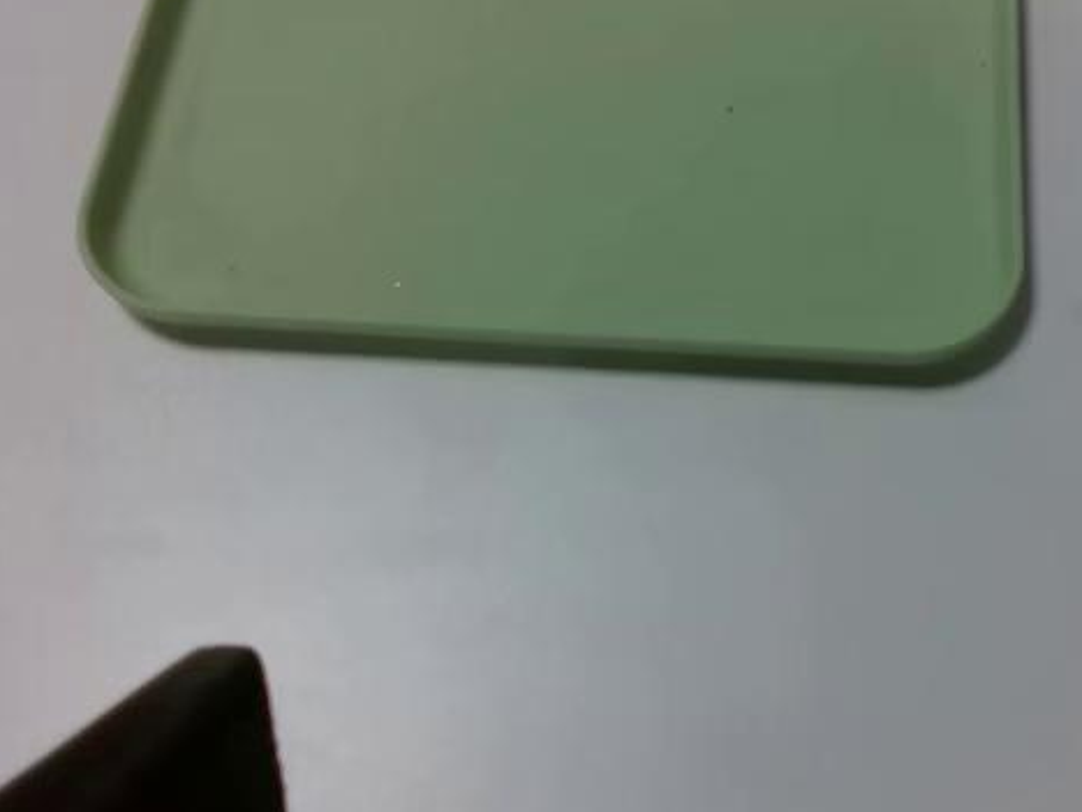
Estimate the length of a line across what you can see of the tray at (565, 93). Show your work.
Physical size ≈ 26.1 cm
Opposite edges: (119, 104), (1020, 104)
Size in the image = 1020 − 119 = 901 px
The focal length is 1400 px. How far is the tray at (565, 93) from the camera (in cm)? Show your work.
Depth = focal length × physical size ÷ size in the image = 1400 × 26.1 ÷ 901 = 40.6 cm
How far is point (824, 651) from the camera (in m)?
0.343
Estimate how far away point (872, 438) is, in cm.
36.7
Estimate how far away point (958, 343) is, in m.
0.368
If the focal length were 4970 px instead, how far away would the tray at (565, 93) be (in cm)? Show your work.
Depth = focal length × physical size ÷ size in the image = 4970 × 26.1 ÷ 901 = 144.0 cm
